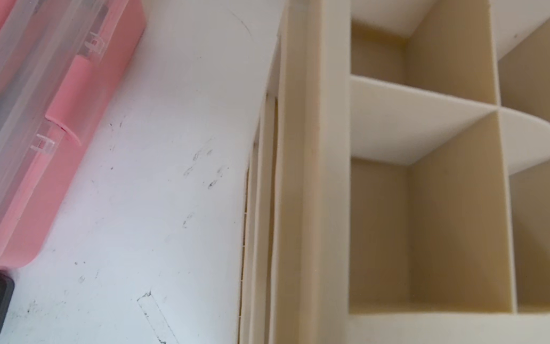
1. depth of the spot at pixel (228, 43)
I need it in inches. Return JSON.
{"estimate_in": 15.9}
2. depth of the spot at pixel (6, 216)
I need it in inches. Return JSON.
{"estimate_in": 10.2}
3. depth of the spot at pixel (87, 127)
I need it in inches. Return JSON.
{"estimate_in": 12.4}
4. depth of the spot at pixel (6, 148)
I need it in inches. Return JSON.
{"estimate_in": 9.9}
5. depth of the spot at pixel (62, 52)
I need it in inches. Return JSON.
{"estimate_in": 10.9}
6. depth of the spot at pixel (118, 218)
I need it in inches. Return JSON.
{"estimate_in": 13.4}
